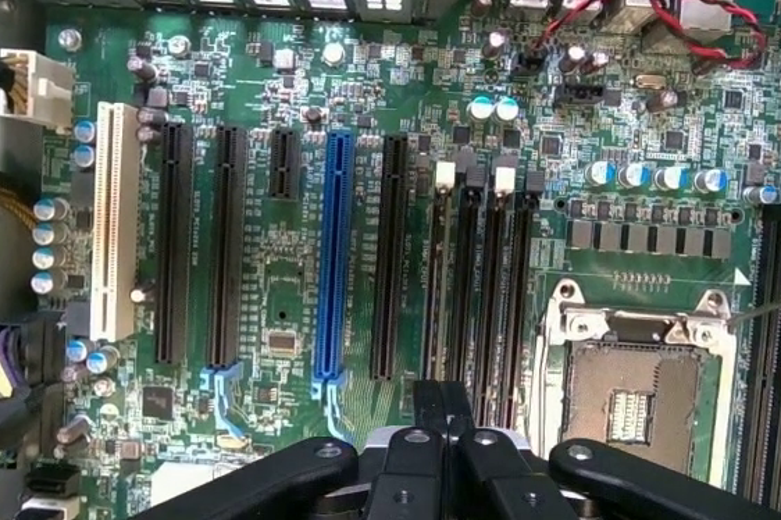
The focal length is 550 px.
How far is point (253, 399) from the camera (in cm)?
21.3
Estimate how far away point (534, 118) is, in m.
0.205
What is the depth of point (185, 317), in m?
0.209
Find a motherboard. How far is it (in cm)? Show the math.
Pixel: (311, 216)
Endpoints: (38, 272), (761, 224)
Size in pixels = sqrt((761 - 38)^2 + (272 - 224)^2) = 725 px
Physical size: about 27.4 cm
Depth = focal length * physical size / size in pixels = 550 * 27.4 / 725 = 20.8 cm
